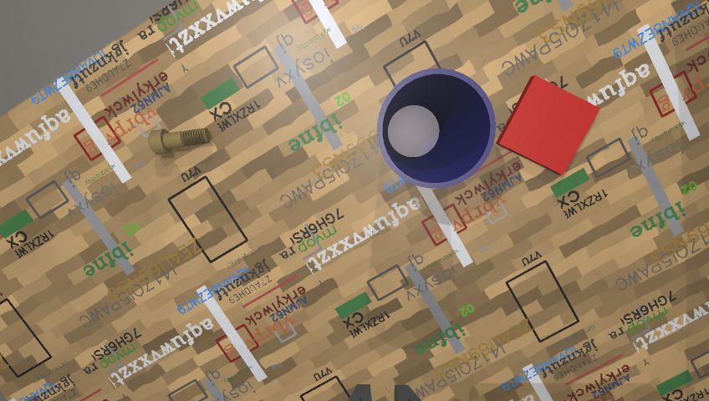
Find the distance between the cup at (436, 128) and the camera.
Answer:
The z-distance from the camera to the cup at (436, 128) is 320 mm.
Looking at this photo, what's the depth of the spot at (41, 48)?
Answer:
The spot at (41, 48) appears at a camera distance of 1198 mm.
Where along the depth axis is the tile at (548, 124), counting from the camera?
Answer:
The estimated depth of the tile at (548, 124) from the camera is 315 mm.
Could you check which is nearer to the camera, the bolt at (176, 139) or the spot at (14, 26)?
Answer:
Comparing the bolt at (176, 139) and the spot at (14, 26), the smaller distance from the camera belongs to the bolt at (176, 139).
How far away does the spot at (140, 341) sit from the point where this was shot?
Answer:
The z-distance from the camera to the spot at (140, 341) is 352 mm.
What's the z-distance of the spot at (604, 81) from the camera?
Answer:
The spot at (604, 81) appears at a camera distance of 318 mm.
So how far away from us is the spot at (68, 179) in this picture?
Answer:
The range from the camera to the spot at (68, 179) is 331 mm.
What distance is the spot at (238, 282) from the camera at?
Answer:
The spot at (238, 282) sits 344 mm from the camera.
